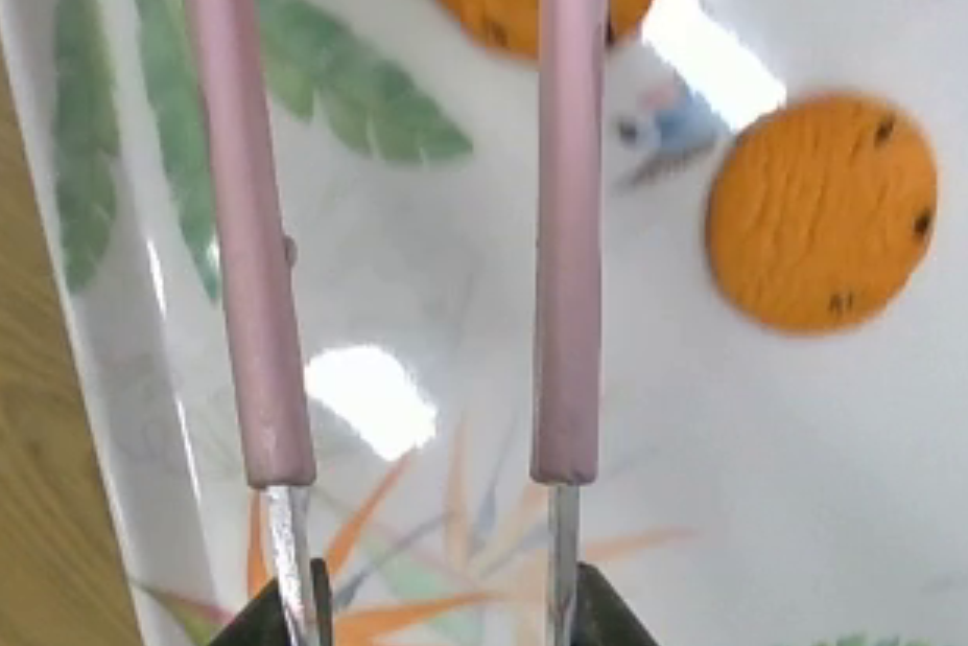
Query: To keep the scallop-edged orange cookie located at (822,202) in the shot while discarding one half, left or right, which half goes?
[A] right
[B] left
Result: [B] left
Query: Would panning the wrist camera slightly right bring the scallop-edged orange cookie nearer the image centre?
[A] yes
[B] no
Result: [A] yes
